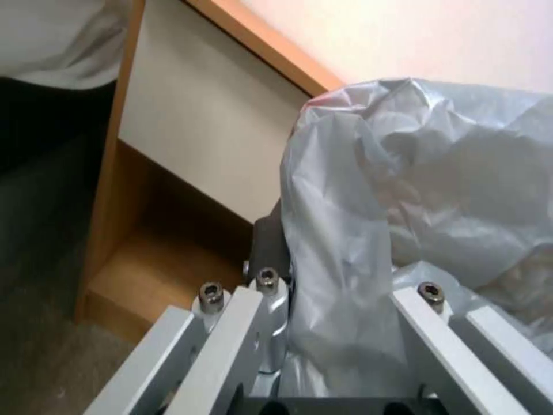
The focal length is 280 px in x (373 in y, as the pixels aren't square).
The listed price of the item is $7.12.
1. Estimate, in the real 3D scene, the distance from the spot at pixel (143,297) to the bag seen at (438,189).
I get 48.6 centimeters.
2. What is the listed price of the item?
The listed price of the item is $7.12.
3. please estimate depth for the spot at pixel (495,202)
Looks like 10.1 centimeters.
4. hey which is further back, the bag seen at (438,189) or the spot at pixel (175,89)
The spot at pixel (175,89) is the farther one.
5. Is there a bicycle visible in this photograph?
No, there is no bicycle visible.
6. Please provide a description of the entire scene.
A translucent, wrinkled plastic bag occupies the right side of the view, with the metal fingers of a gripper extending in from the lower edge. To the left stands a piece of wooden furniture with a pale front panel and an open compartment beneath it. Whitish fabric hangs over a dark area in the upper left corner.
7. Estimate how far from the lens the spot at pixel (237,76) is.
31.4 centimeters, roughly.
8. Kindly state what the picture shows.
The picture shows a gripper's metal fingers positioned at a translucent plastic bag, beside a wooden cabinet with an open compartment.
